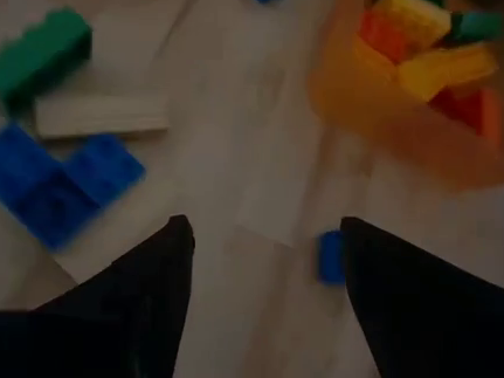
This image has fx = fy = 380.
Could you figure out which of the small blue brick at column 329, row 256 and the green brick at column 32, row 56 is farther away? That would be the small blue brick.
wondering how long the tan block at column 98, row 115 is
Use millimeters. Estimated 71 millimetres.
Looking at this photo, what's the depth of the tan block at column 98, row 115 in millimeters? 217 millimetres from the camera.
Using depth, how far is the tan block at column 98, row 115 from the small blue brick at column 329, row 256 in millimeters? Roughly 167 millimetres in a straight line.
